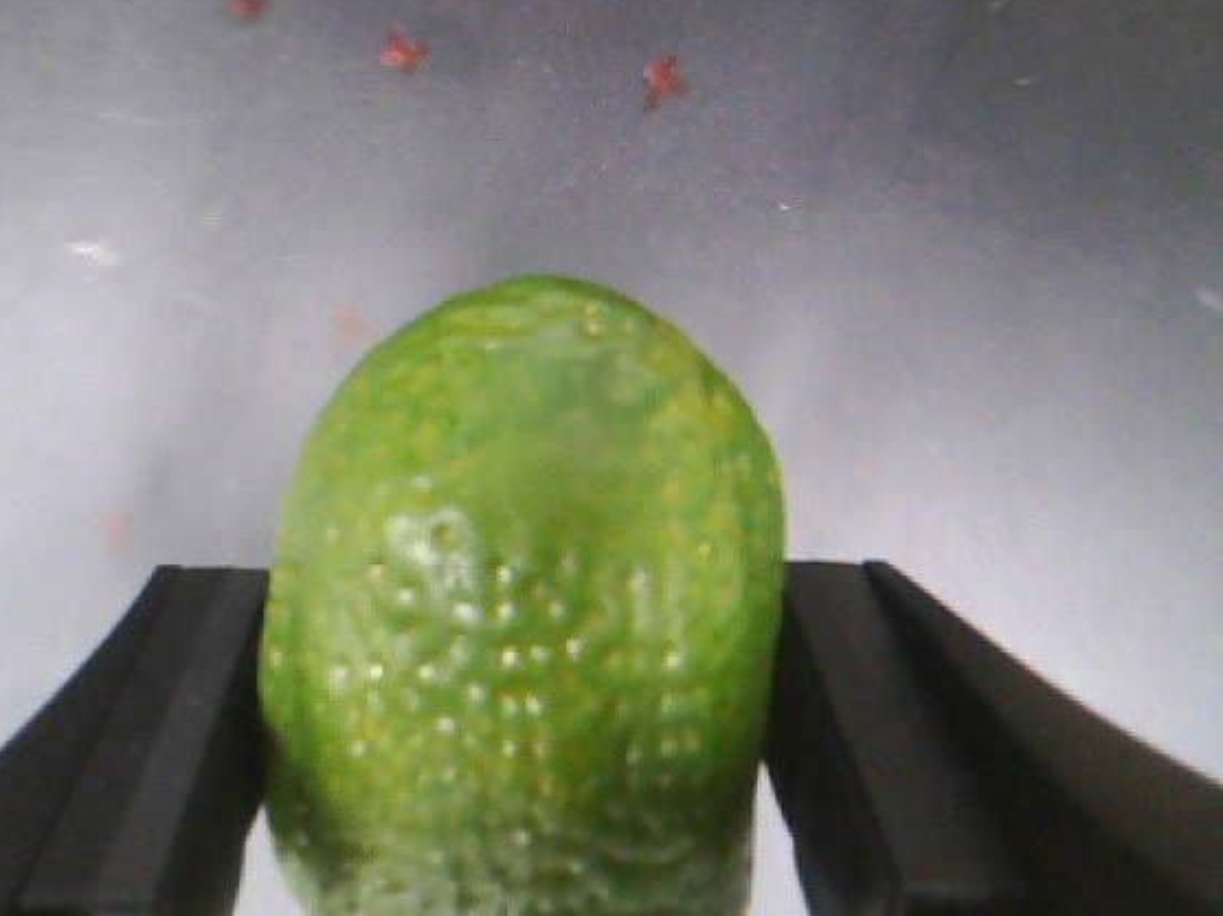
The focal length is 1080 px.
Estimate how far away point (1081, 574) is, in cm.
27.4
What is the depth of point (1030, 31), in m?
0.284
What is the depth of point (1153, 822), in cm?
6.8
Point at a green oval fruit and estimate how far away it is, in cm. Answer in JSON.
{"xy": [528, 576], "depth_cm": 8.9}
